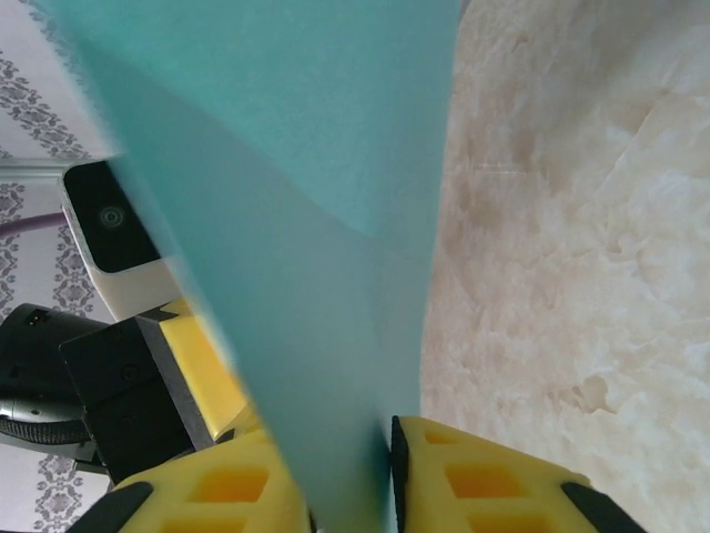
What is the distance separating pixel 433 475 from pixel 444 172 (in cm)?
55.7

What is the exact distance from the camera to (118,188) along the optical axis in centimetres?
16.6

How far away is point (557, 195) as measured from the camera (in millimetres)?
353

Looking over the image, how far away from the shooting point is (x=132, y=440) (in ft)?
0.49

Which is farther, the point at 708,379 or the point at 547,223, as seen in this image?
the point at 547,223

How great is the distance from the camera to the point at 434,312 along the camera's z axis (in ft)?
2.13

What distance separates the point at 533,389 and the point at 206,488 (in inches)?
15.21

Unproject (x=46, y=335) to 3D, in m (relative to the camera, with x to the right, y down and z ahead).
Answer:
(-0.150, 0.031, 0.209)

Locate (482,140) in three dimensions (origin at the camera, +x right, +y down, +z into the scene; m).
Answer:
(0.138, -0.143, 0.475)

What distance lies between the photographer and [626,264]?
0.932ft

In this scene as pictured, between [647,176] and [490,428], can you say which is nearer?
[647,176]

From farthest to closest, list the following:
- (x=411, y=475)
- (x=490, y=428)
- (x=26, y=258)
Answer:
(x=26, y=258) → (x=490, y=428) → (x=411, y=475)

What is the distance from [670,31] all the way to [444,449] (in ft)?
0.95

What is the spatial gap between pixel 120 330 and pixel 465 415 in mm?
480

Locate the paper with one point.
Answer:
[312, 167]

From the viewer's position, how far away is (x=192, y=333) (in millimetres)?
114

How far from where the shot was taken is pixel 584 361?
0.33 metres

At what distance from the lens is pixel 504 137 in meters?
0.43
